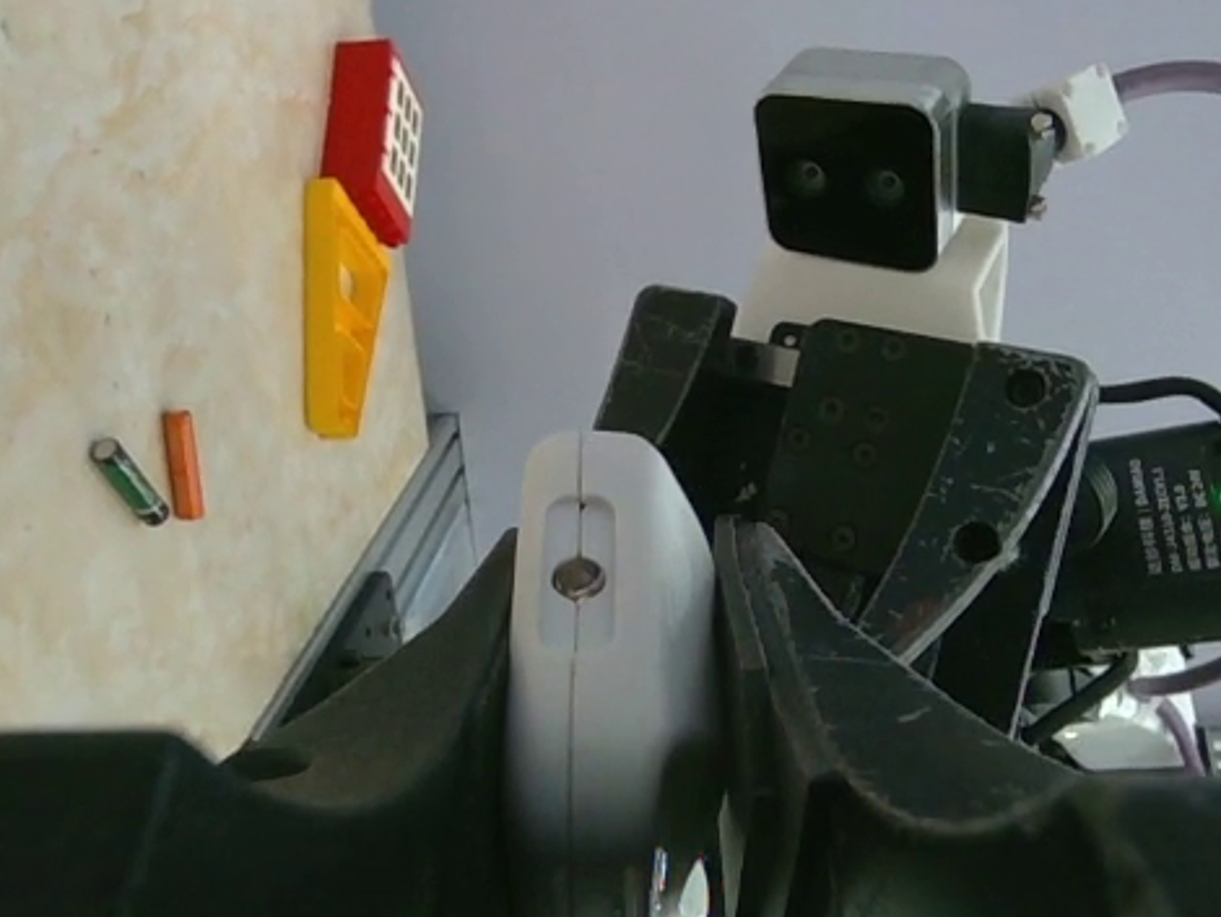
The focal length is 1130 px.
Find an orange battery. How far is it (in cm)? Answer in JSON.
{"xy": [177, 427], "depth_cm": 43.3}
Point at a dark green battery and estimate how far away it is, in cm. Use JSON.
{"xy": [110, 455], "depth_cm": 38.6}
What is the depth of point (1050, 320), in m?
0.79
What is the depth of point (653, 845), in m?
0.10
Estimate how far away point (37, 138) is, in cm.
35.8
